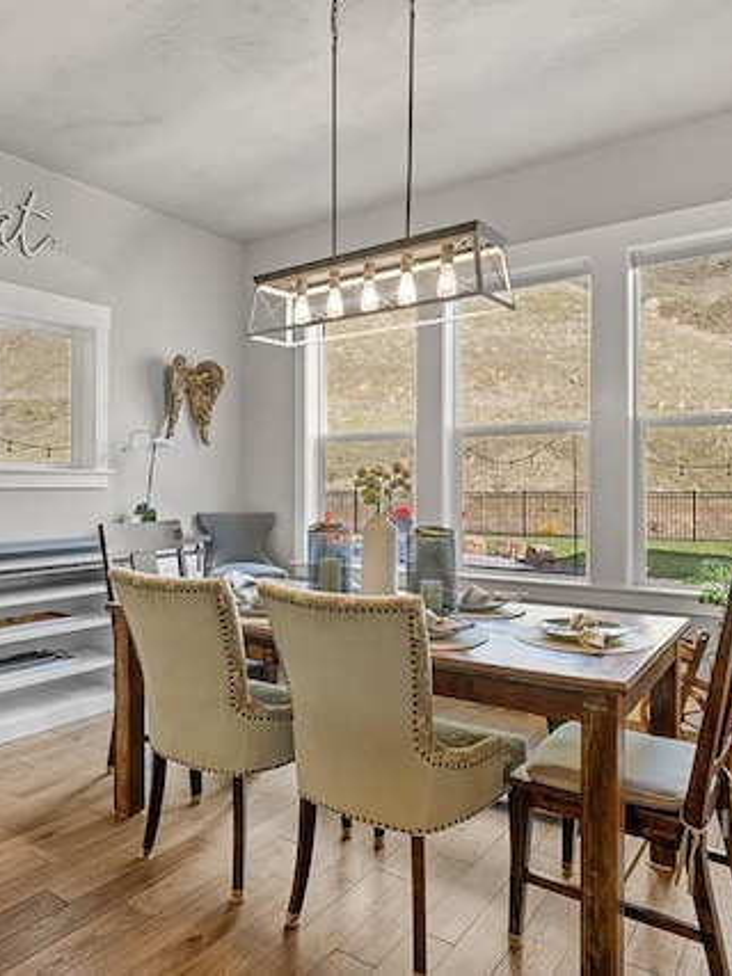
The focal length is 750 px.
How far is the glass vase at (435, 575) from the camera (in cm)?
256.6
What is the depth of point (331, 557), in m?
2.635
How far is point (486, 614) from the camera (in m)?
2.600
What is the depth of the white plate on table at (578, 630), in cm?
222.9
